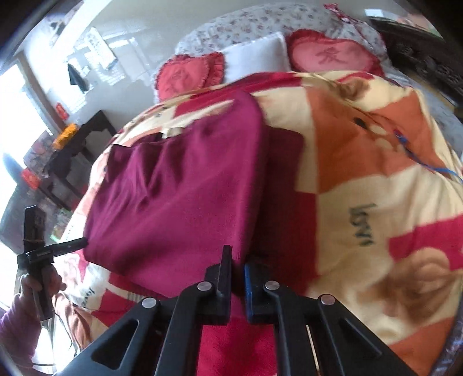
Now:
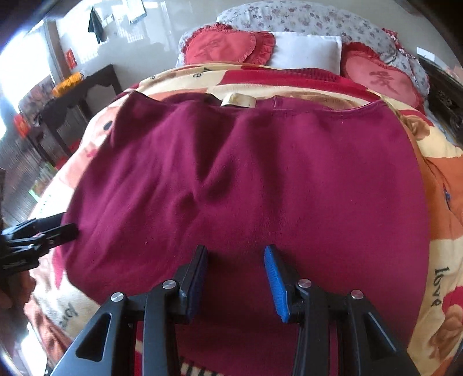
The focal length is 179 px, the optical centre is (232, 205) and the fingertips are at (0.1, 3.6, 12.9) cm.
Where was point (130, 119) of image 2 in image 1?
[115, 163]
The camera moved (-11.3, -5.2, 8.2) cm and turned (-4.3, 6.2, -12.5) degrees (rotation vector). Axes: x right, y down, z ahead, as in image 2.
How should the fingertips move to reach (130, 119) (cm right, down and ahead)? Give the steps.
In image 1: (115, 163)
Lens distortion: too large to triangulate
Estimated depth ≈ 18.0 cm
Right of the camera ≈ -12.9 cm
Down from the camera ≈ -10.9 cm
From the fingertips = (right, down, depth) - fingertips = (-12.9, -10.9, 18.0) - (0.1, 3.6, 12.9) = (-13.0, -14.5, 5.1) cm
Would closing now pinch that exact spot? no
